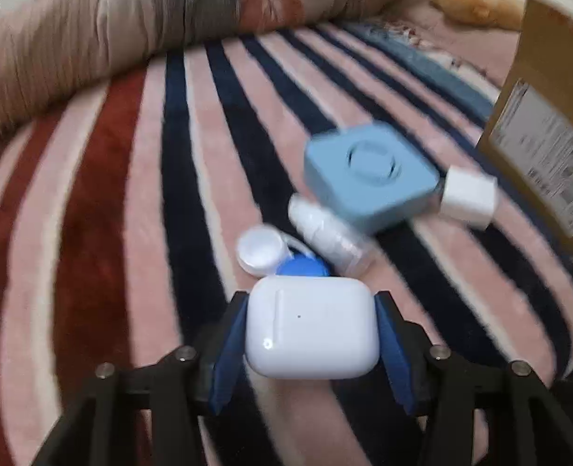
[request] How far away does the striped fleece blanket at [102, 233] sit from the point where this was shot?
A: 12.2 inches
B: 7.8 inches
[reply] B
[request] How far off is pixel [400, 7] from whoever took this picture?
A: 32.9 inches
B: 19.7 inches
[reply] B
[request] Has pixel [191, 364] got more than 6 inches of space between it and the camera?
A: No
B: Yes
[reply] A
